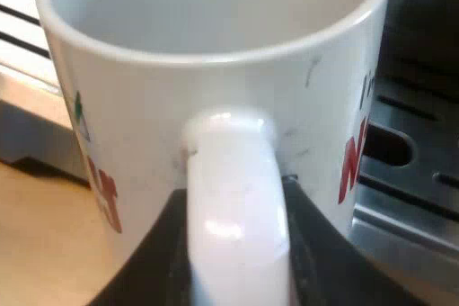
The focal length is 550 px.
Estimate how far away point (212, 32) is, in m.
0.178
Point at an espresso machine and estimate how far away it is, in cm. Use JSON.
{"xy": [428, 220], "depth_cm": 20.7}
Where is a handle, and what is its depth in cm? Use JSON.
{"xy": [239, 243], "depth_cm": 8.4}
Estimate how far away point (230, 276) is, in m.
0.082
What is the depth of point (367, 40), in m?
0.123
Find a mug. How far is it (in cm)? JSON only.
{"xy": [213, 31], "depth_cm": 17.8}
